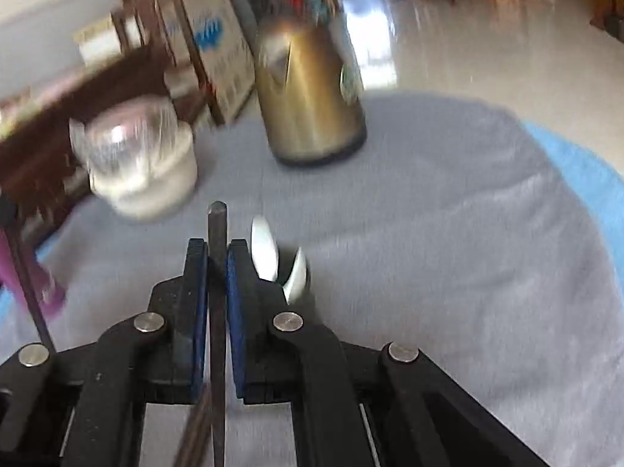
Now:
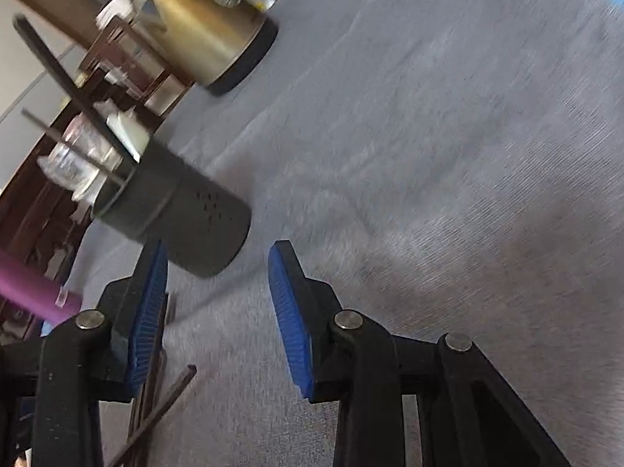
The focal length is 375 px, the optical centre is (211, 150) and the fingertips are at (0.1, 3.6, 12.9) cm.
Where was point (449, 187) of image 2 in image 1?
[496, 409]
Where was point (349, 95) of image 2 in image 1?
[441, 281]
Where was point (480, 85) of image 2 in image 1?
[537, 343]
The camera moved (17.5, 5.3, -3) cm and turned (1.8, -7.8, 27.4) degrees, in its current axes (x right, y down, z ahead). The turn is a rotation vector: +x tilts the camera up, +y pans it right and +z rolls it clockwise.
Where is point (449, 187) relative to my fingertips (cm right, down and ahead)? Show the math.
Same point in image 1: (496, 409)
Lens distortion: too large to triangulate
Depth by eye ≈ 15.3 cm
Right of the camera ≈ 11.4 cm
Down from the camera ≈ 1.8 cm
Offset = (right, down, depth) - fingertips = (11.4, 1.8, 15.3) - (0.1, 3.6, 12.9) = (11.3, -1.8, 2.4) cm
Is that point where the fingertips would close? no
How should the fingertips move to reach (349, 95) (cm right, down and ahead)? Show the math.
Same point in image 1: (441, 281)
Lens distortion: too large to triangulate
Depth by eye ≈ 27.6 cm
Right of the camera ≈ 10.7 cm
Down from the camera ≈ -4.3 cm
Offset = (right, down, depth) - fingertips = (10.7, -4.3, 27.6) - (0.1, 3.6, 12.9) = (10.6, -7.9, 14.7) cm
Is that point where the fingertips would close? no
